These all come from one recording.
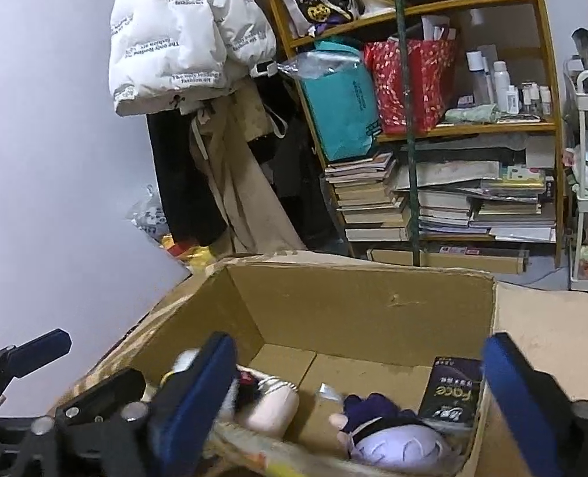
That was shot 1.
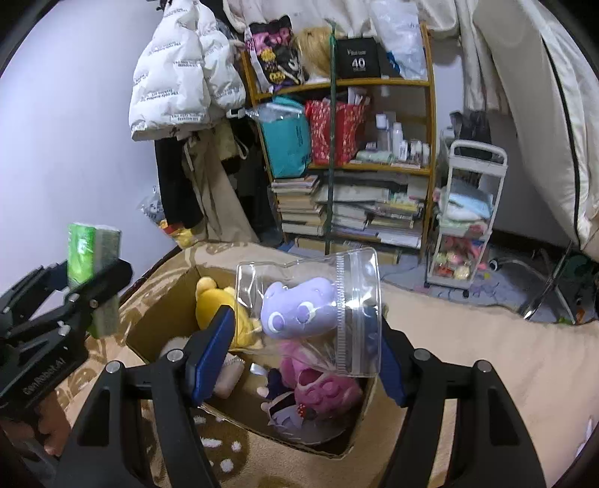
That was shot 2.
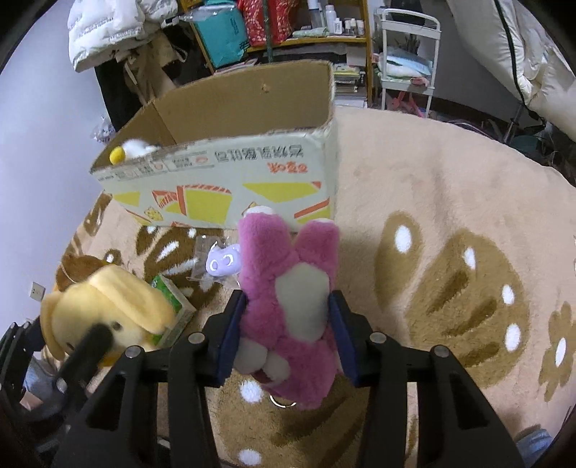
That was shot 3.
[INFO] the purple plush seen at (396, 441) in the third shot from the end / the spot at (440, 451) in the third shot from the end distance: 1.1 inches
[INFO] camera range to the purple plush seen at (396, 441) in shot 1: 7.2 inches
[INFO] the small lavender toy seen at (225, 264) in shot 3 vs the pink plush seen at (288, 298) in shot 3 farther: the small lavender toy
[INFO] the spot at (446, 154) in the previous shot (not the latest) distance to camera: 21.7 inches
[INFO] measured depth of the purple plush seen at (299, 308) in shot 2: 4.0 inches
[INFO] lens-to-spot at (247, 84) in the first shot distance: 40.6 inches
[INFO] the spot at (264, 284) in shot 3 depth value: 4.4 inches
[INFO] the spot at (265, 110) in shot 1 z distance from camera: 42.5 inches
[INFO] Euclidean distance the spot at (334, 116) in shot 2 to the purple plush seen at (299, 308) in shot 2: 29.8 inches
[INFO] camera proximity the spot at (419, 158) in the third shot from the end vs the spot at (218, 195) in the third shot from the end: the spot at (419, 158) in the third shot from the end
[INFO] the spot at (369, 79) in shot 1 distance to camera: 33.7 inches
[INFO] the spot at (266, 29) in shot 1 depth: 33.5 inches
